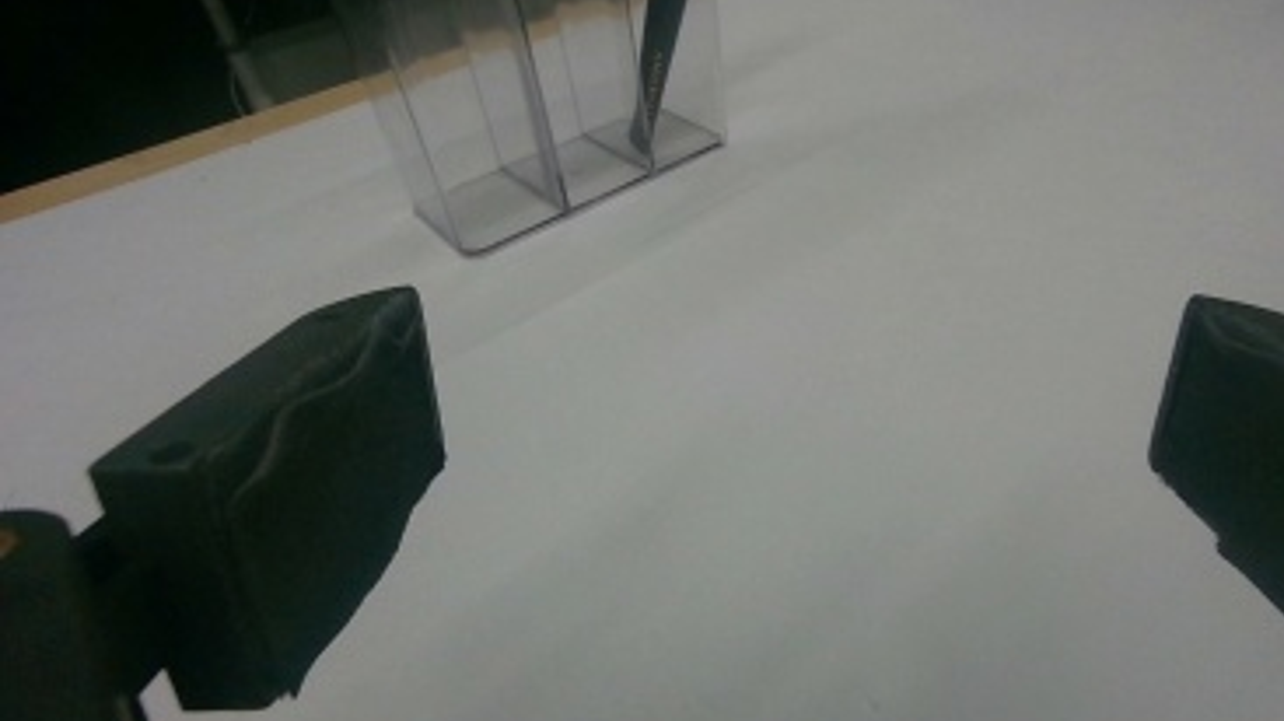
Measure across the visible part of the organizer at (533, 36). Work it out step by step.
Physical size ~ 13.3 cm
Opposite edges: (372, 92), (718, 92)
Size in the image = 718 - 372 = 346 px
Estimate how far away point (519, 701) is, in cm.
15.5
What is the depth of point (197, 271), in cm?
29.5
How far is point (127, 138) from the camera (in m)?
1.714
